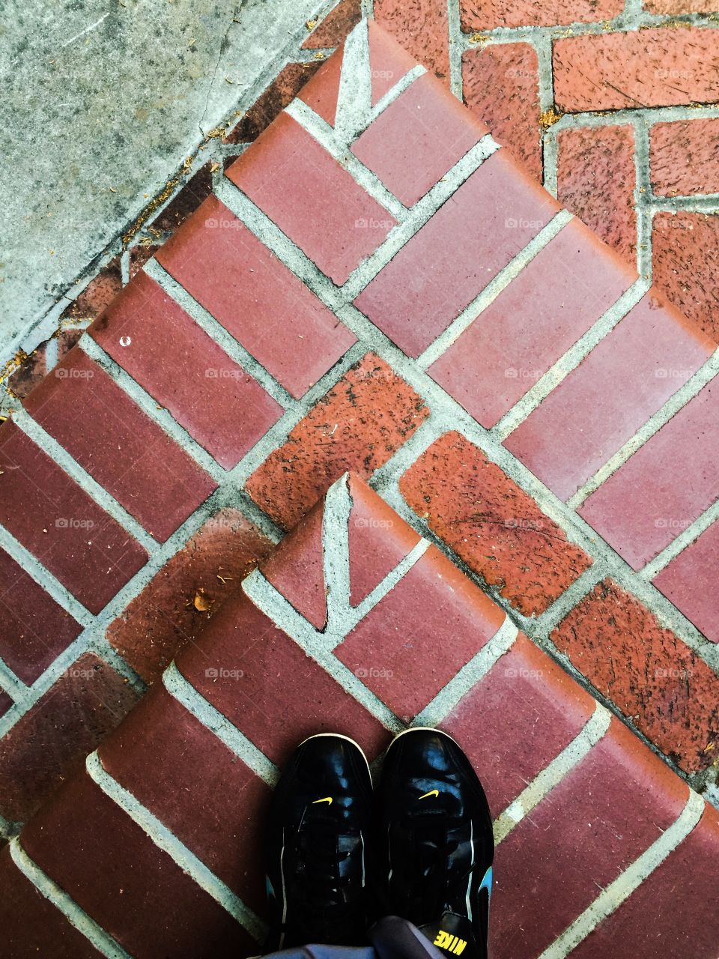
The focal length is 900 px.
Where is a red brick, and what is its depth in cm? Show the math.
Pixel: (194, 790)
Edge pixels: (132, 711), (264, 903)
Span in the image = √((264 − 132)² + (903 − 711)²) = 233 px
Real span ≈ 20.9 cm
Distance = focal length × real span / span in the image = 900 × 20.9 / 233 = 80.7 cm
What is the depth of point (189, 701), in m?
0.809
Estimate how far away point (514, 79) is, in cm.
93.3
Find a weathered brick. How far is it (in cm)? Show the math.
Pixel: (492, 524)
Edge pixels: (421, 458), (563, 590)
Span in the image = √((563 − 421)² + (590 − 458)²) = 194 px
Real span ≈ 18.4 cm
Distance = focal length × real span / span in the image = 900 × 18.4 / 194 = 85.4 cm
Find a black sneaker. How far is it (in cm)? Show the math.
Pixel: (318, 845)
Edge pixels: (311, 941), (329, 733)
Span in the image = √((329 − 311)² + (941 − 733)²) = 209 px
Real span ≈ 19.3 cm
Distance = focal length × real span / span in the image = 900 × 19.3 / 209 = 83.1 cm
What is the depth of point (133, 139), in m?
0.983
